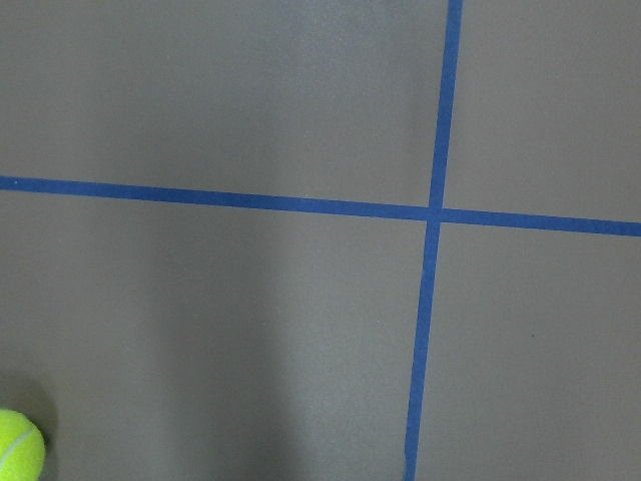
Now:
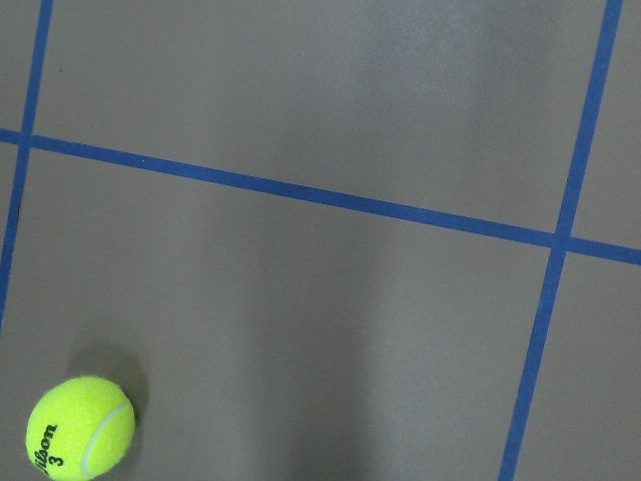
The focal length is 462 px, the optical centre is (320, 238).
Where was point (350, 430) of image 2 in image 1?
[264, 417]
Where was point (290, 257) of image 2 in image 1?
[184, 260]
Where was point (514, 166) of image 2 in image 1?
[384, 149]
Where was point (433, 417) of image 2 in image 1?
[340, 392]
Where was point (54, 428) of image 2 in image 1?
out of view
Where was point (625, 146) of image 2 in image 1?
[480, 121]
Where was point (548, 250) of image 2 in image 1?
[424, 222]
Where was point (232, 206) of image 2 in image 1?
[118, 217]
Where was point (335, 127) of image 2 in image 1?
[211, 127]
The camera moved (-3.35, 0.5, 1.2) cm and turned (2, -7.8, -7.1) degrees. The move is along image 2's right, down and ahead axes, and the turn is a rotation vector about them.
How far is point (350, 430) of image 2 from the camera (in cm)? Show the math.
Match in image 1: (264, 417)
Lens distortion: small
Corrected for the turn = (264, 417) rotated by (-2, 7.8, 7.1) degrees = (304, 429)
Disparity in x = 304 − 350 = -46 px
Pixels from centre = 304 − 320 = -16 px
Depth = (focal length × move right − pixels from centre × move ahead) / disparity = (462 × (-3.35) − (-16) × 1.2) / (-46) = (-1547.7 − (-19.2)) / (-46) = -1528.5 / (-46) = 33.2 cm
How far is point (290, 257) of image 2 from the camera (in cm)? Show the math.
Match in image 1: (184, 260)
Lens distortion: small
Corrected for the turn = (184, 260) rotated by (-2, 7.8, 7.1) degrees = (247, 263)
Disparity in x = 247 − 290 = -43 px
Pixels from centre = 247 − 320 = -73 px
Depth = (focal length × move right − pixels from centre × move ahead) / disparity = (462 × (-3.35) − (-73) × 1.2) / (-43) = (-1547.7 − (-87.6)) / (-43) = -1460.1 / (-43) = 34.0 cm
